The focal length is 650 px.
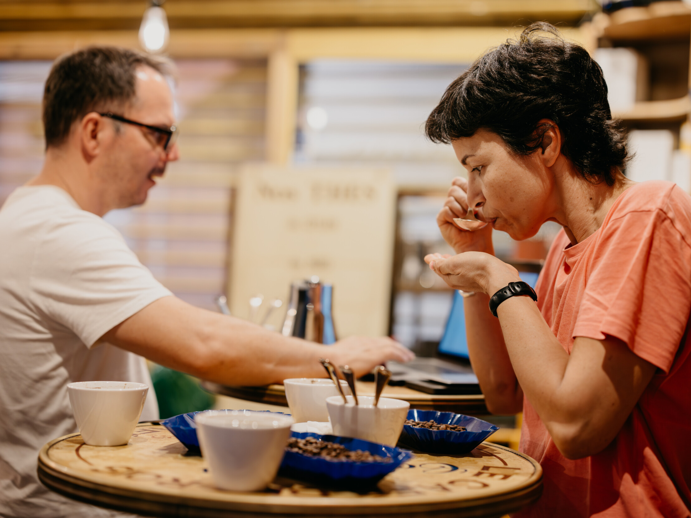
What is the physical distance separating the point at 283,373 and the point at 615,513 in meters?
0.79

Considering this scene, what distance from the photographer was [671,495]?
1000 mm

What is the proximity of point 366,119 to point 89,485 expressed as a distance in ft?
10.2

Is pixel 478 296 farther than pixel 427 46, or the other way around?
pixel 427 46

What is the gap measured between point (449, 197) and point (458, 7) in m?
2.33

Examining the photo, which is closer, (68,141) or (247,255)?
(68,141)

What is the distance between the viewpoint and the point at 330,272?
138 inches

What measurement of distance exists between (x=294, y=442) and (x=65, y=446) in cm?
39

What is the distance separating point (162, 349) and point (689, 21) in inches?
113

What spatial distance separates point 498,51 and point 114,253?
0.88 m

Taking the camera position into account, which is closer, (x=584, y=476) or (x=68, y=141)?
(x=584, y=476)

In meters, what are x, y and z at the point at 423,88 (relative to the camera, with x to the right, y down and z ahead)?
(0.44, -0.97, 3.66)

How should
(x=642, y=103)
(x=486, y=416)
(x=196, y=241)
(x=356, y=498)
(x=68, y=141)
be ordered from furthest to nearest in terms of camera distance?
1. (x=196, y=241)
2. (x=642, y=103)
3. (x=486, y=416)
4. (x=68, y=141)
5. (x=356, y=498)

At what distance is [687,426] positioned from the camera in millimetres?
1027

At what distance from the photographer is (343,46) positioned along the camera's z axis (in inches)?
145

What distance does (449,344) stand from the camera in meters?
2.14

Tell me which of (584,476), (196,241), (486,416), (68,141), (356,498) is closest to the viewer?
(356,498)

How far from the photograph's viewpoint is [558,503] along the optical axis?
1.11m

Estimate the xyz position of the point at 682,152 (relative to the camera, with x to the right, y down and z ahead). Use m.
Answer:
(1.61, -0.51, 3.07)

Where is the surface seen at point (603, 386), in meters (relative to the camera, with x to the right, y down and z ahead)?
(0.38, 0.19, 0.96)

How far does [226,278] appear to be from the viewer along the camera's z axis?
3762mm

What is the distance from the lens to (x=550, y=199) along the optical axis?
121 centimetres

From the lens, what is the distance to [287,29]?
3.72 m
